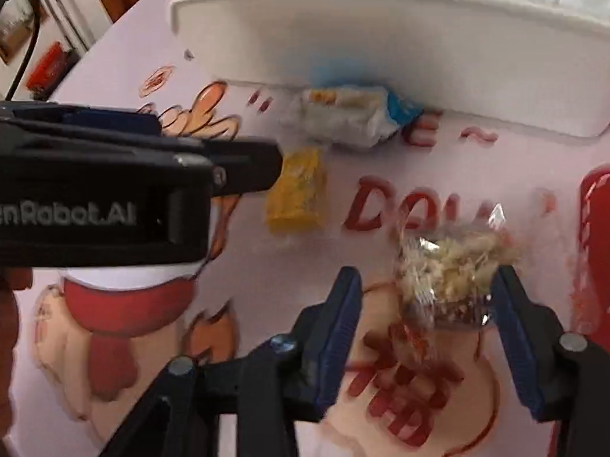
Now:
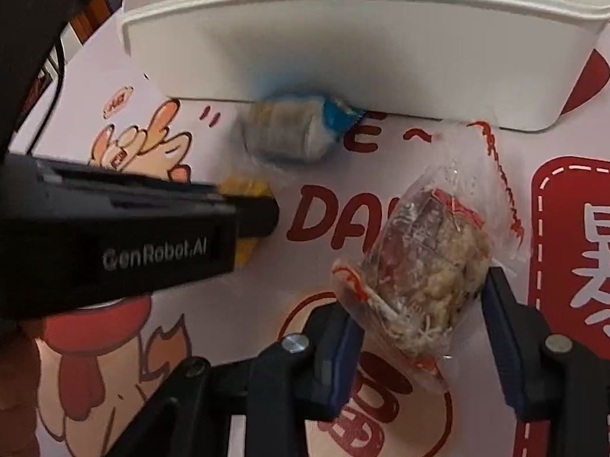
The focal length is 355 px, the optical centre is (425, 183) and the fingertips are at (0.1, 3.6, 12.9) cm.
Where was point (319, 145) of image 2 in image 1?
[379, 137]
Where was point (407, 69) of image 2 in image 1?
[470, 70]
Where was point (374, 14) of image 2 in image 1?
[438, 15]
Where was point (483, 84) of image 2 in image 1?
[537, 91]
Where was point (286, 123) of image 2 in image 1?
[347, 112]
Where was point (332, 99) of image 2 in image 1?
[394, 92]
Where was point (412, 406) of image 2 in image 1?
[461, 395]
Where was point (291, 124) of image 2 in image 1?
[353, 114]
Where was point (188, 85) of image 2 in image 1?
[237, 69]
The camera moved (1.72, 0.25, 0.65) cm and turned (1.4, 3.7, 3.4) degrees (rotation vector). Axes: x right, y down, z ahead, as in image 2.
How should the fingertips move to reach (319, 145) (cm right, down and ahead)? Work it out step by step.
Match in image 1: (379, 137)
Lens distortion: too large to triangulate
Depth by eye ≈ 16.8 cm
Right of the camera ≈ -5.2 cm
Down from the camera ≈ -1.9 cm
Offset = (right, down, depth) - fingertips = (-5.2, -1.9, 16.8) - (0.1, 3.6, 12.9) = (-5.3, -5.5, 3.9) cm
Between the fingers? no
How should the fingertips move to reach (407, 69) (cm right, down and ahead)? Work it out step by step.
Match in image 1: (470, 70)
Lens distortion: too large to triangulate
Depth by eye ≈ 16.6 cm
Right of the camera ≈ -0.9 cm
Down from the camera ≈ -5.5 cm
Offset = (right, down, depth) - fingertips = (-0.9, -5.5, 16.6) - (0.1, 3.6, 12.9) = (-1.0, -9.1, 3.7) cm
Between the fingers? no
